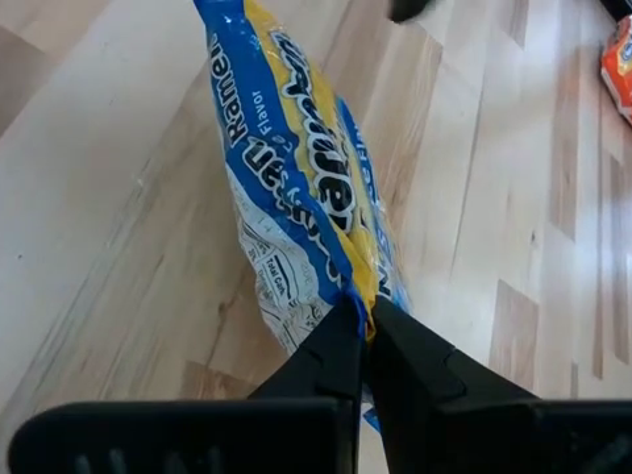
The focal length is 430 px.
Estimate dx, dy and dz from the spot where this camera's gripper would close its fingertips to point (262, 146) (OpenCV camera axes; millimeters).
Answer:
(-29, -48, 25)

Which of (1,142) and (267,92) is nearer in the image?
(267,92)

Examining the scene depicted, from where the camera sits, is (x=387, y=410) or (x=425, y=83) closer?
(x=387, y=410)

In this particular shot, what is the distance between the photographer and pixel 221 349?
0.181 meters

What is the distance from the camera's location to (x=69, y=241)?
0.528ft

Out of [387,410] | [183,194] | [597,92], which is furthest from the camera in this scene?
[597,92]

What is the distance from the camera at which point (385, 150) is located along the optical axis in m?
0.263

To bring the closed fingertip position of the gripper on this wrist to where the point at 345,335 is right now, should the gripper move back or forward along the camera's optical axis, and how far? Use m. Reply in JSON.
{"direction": "back", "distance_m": 0.029}

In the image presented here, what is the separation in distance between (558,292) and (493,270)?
8.1cm

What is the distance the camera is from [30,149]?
0.162m

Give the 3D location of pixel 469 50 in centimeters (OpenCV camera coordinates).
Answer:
(12.5, -15.2, 34.5)

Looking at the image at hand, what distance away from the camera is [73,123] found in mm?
173

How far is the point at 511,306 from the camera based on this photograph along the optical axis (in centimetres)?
29.4

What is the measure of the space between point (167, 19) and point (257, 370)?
0.565 ft

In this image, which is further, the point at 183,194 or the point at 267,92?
the point at 183,194

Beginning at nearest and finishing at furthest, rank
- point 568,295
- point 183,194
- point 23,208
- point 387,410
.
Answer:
point 387,410
point 23,208
point 183,194
point 568,295

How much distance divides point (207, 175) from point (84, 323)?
8.1cm

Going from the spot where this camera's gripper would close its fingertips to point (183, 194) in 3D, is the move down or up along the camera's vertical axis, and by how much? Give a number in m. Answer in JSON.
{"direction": "up", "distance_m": 0.039}

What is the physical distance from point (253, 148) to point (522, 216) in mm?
264

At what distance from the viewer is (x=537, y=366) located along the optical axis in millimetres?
292

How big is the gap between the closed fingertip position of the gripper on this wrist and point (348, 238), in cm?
2.0

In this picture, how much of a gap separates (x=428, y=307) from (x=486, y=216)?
9.4 centimetres

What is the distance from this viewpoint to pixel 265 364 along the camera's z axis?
0.620 feet

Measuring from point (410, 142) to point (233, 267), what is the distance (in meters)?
0.151

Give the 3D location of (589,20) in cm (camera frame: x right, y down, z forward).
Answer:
(33.1, -26.3, 50.7)

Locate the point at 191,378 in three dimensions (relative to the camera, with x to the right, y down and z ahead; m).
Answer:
(-0.050, 0.057, 0.171)

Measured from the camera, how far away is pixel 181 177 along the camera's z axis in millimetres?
191
